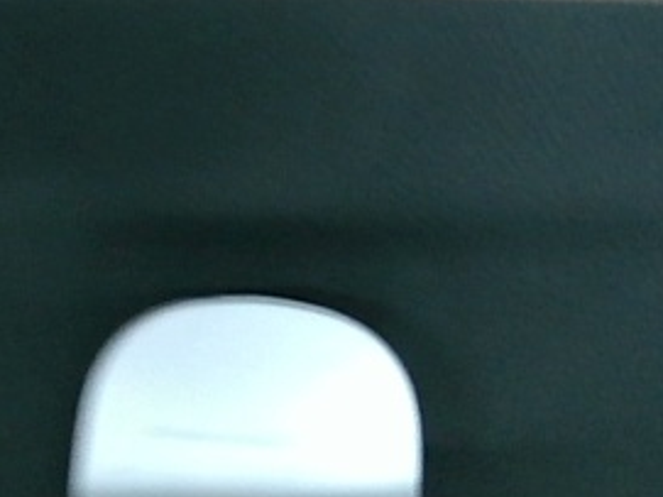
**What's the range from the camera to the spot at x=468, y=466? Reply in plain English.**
The distance from the camera to the spot at x=468, y=466 is 182 mm.

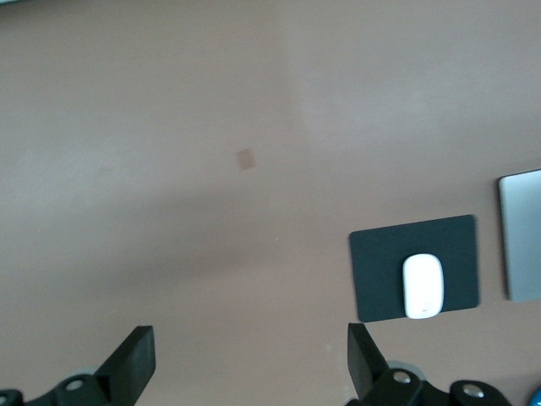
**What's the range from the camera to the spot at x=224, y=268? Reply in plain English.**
The distance from the camera to the spot at x=224, y=268 is 544 mm.

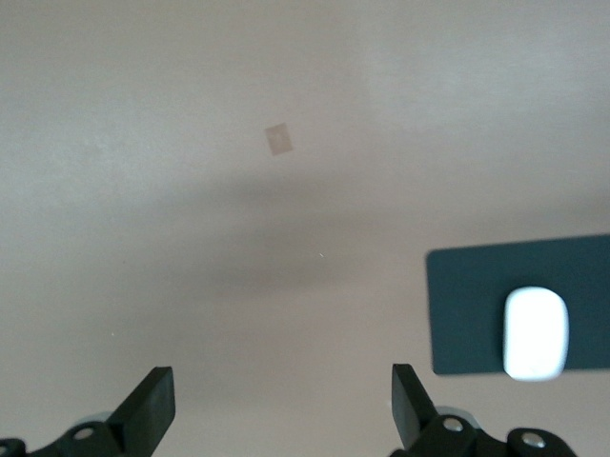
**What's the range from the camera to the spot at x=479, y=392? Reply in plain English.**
The distance from the camera to the spot at x=479, y=392 is 448 mm.

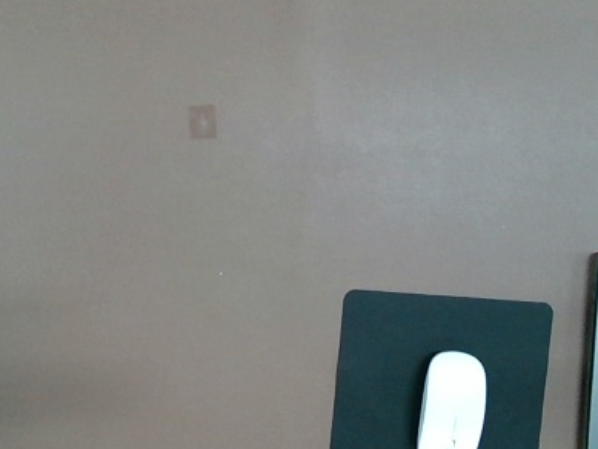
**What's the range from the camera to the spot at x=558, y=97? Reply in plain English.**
The distance from the camera to the spot at x=558, y=97 is 589 mm.

